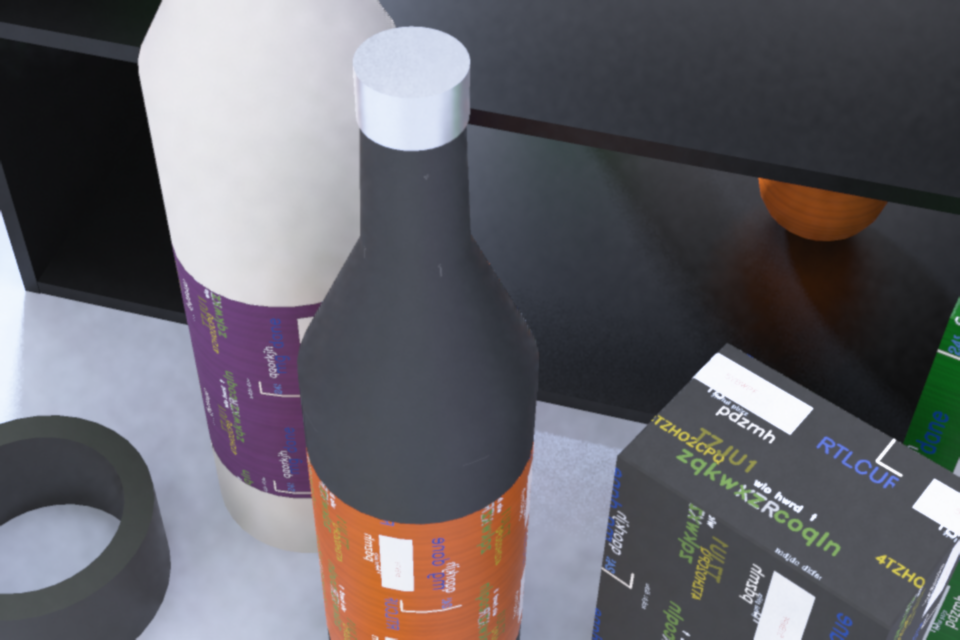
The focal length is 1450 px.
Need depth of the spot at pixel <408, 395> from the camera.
0.421 metres
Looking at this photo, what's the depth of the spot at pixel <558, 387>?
0.680 metres
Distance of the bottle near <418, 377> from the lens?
0.419 metres
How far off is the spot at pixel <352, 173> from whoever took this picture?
0.479 metres
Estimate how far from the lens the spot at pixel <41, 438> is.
0.606 metres
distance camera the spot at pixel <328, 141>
0.463 metres
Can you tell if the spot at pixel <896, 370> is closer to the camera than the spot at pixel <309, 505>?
no
